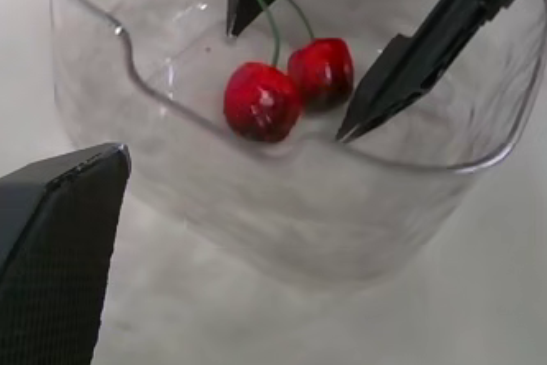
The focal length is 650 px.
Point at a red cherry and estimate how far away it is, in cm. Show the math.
Pixel: (262, 99)
Opposite edges: (226, 86), (297, 121)
Span in the image = sqrt((297 - 226)^2 + (121 - 86)^2) = 79 px
Real span: about 3.1 cm
Distance = focal length * real span / span in the image = 650 * 3.1 / 79 = 25.5 cm
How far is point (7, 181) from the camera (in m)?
0.078
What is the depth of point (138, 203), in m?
0.229
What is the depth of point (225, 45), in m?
0.295
